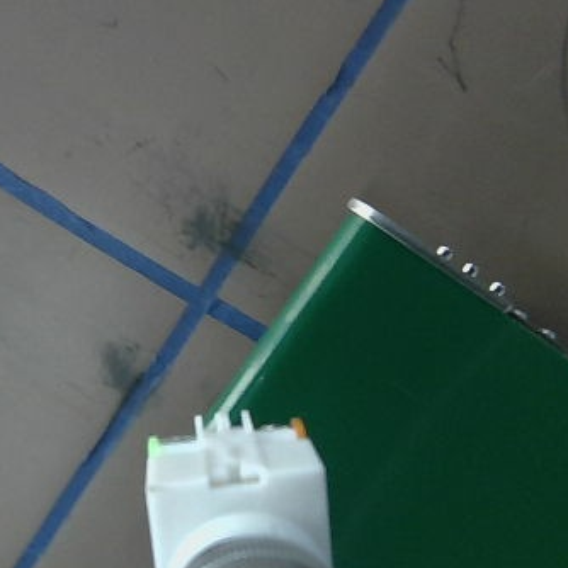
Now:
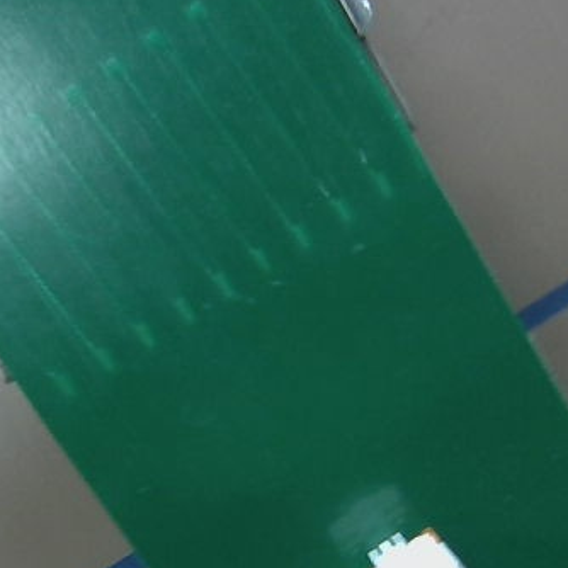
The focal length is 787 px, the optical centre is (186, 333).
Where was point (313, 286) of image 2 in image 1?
[541, 481]
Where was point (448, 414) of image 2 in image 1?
out of view
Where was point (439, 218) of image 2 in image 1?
out of view
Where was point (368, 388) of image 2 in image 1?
out of view
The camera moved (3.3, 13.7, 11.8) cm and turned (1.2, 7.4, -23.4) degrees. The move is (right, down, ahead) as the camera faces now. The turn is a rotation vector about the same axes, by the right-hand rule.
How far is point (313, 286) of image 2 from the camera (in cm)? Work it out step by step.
Match in image 1: (541, 481)
Lens distortion: small
Corrected for the turn = (541, 481) rotated by (-1.2, -7.4, 23.4) degrees = (343, 596)
Disparity in y = 596 - 286 = 310 px
Pixels from centre = 596 - 333 = 263 px
Depth = (focal length * move down - pixels from centre * move ahead) / disparity = (787 * 13.7 - 263 * 11.8) / 310 = (10781.9 - 3103.4) / 310 = 7678.5 / 310 = 24.8 cm
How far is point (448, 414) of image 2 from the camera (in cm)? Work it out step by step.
Match in image 1: out of view, so can't triangulate
Depth ~ 25.3 cm
